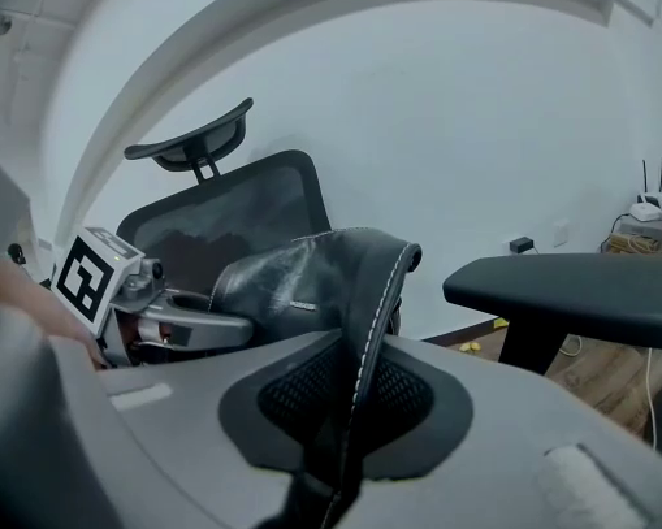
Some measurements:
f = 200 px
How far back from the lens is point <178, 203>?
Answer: That's 16.0 inches.
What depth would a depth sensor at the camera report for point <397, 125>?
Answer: Close to 17.4 inches.
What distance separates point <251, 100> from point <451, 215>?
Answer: Close to 25.1 inches.
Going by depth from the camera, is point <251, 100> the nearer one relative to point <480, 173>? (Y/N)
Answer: Y.
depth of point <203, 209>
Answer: Maybe 16.3 inches.
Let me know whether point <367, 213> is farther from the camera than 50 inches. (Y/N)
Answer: N.
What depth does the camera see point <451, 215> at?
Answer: The camera is 20.5 inches from point <451, 215>.
